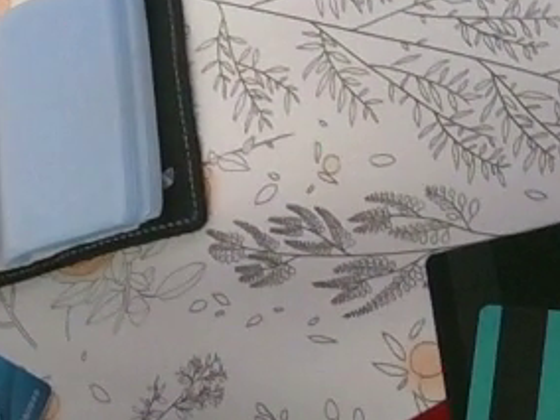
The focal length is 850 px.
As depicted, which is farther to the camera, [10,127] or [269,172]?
[10,127]

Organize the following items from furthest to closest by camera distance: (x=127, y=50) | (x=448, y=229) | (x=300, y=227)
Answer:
(x=127, y=50) > (x=300, y=227) > (x=448, y=229)

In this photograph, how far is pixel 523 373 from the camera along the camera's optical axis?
0.222m

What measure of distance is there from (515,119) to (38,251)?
164mm

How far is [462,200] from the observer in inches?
9.61

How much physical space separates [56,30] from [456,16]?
0.469 ft

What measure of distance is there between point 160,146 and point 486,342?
0.415 ft

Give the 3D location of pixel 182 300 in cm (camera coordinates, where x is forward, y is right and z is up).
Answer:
(27.7, -3.2, -3.0)

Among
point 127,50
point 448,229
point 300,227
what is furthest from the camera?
point 127,50

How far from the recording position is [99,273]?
11.60 inches

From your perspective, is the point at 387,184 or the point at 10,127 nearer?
the point at 387,184

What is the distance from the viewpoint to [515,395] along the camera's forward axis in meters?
0.221

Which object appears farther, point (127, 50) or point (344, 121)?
point (127, 50)

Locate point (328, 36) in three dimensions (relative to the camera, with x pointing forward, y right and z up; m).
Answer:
(0.276, 0.015, 0.055)

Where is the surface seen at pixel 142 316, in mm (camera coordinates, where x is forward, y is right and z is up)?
(282, -46, -36)

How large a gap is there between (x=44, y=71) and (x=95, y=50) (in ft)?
0.074

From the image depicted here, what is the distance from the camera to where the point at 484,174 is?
0.243 meters

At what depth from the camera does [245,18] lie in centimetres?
29.2

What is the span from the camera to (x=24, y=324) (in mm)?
304

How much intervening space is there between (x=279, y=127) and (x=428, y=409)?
0.101 m

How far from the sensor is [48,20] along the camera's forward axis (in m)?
0.313

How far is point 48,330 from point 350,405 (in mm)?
118

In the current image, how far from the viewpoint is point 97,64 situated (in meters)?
0.299
